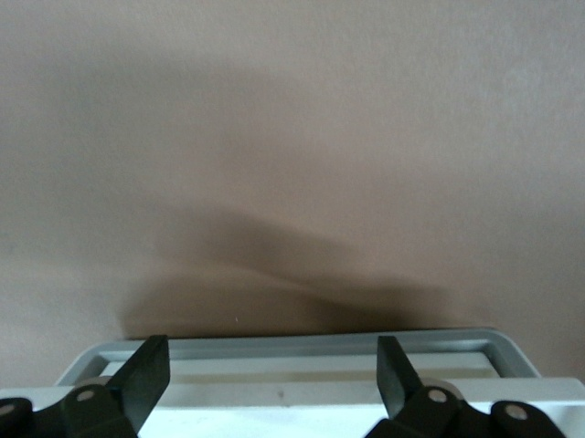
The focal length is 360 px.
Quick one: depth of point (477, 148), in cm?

18.6

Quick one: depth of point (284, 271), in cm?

22.5

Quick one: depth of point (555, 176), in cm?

18.8

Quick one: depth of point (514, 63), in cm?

16.9

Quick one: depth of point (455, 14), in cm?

16.3

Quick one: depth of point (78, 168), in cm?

20.9

